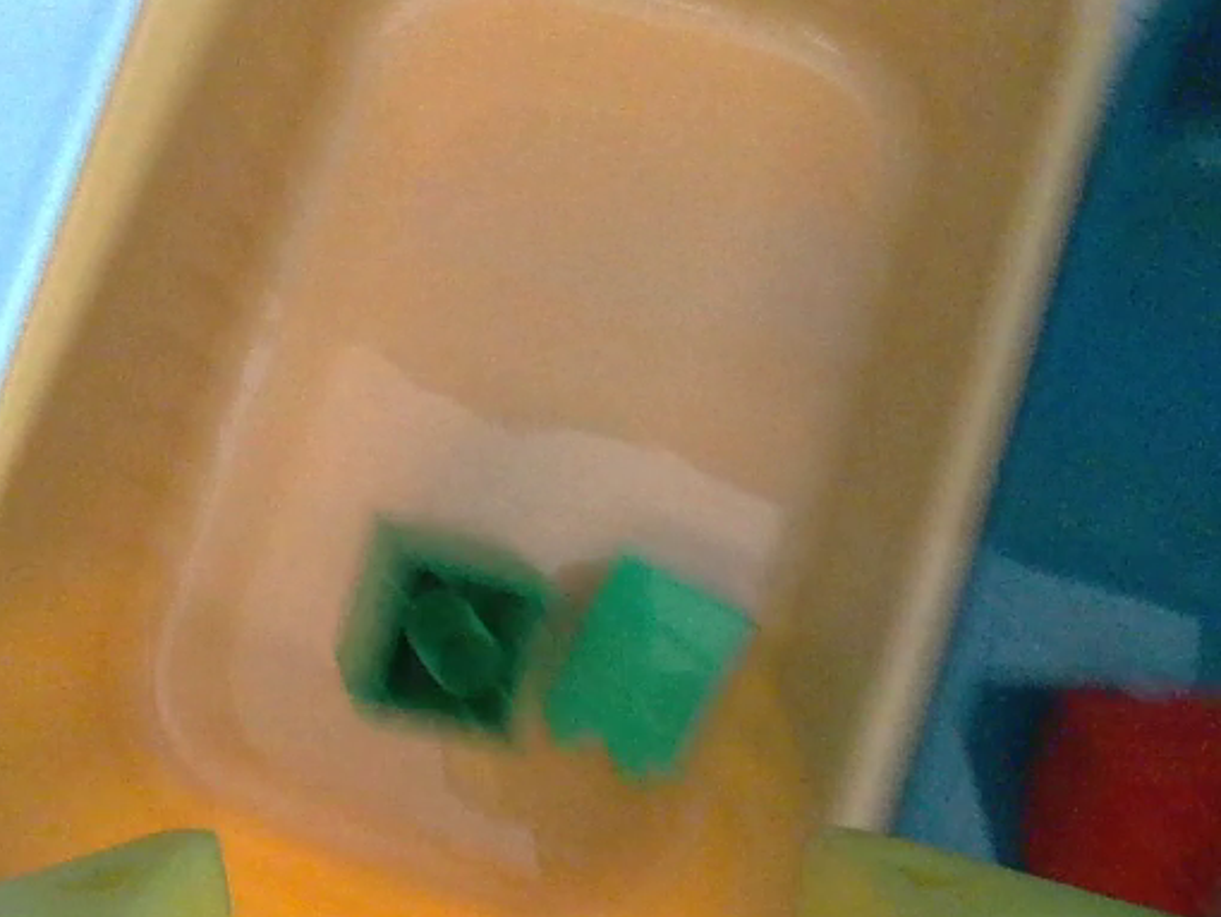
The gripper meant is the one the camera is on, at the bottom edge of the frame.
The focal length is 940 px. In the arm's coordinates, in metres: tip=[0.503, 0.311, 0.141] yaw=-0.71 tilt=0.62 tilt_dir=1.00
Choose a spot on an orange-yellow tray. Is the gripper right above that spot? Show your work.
Orange-yellow tray: pixel (89, 736)
Where the gripper would land: (561, 762)
Error right in the picture ≈ -0.101 m
Error up in the picture ≈ 0.007 m
Picture right, in the arm's axes = (cos(yaw), sin(yaw)) = (cos(-0.71), sin(-0.71)) = (0.758, -0.652)
Picture up, in the arm's axes = (-sin(yaw), cos(yaw)) = (0.652, 0.758)
Move = error right · picture right + error up · picture up = -0.101 · (0.758, -0.652) + 0.007 · (0.652, 0.758) = (-0.072, 0.071) m
Target = tip + move = (0.503, 0.311) + (-0.072, 0.071) = (0.431, 0.382) m
Distance to move = √((-0.072)² + 0.071²) = 0.101 m
Lined up (within 0.02 m)? 0.101 ≥ 0.02, so no
